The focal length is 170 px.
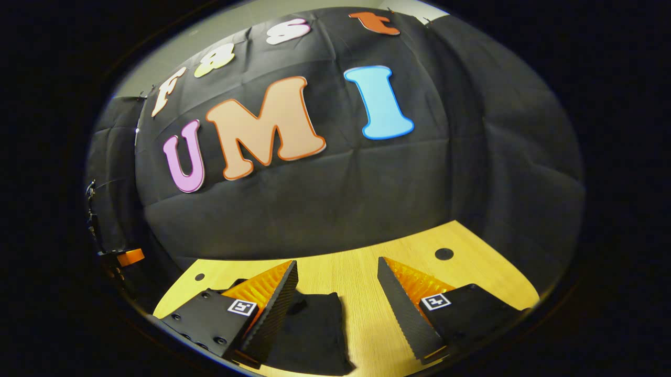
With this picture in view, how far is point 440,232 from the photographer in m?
0.501

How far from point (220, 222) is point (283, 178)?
0.329m

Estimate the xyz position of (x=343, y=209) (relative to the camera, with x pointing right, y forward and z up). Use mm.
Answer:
(37, 546, -17)

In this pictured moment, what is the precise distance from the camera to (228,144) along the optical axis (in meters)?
0.467

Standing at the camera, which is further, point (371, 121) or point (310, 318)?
point (371, 121)

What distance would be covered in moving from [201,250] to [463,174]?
3.785 feet

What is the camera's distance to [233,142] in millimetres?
466

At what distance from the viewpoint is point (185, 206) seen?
538 mm

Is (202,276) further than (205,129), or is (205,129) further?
(202,276)

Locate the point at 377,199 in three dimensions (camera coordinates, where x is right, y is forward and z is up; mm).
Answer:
(142, 529, 21)

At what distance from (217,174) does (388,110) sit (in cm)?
61.2

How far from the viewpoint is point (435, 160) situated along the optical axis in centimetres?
47.1

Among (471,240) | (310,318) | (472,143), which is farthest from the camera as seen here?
(472,143)

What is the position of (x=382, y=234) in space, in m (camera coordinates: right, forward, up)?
(0.173, 0.567, -0.114)

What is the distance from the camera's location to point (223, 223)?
564 mm

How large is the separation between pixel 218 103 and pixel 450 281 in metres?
0.921

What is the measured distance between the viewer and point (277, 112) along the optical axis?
44.2 centimetres

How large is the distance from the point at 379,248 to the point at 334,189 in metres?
0.256

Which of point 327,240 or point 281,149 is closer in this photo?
point 281,149

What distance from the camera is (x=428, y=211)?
532 mm

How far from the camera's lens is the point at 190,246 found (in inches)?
23.24

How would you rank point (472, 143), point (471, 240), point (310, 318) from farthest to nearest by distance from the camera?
point (472, 143) > point (471, 240) > point (310, 318)

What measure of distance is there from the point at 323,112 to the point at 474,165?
588 millimetres
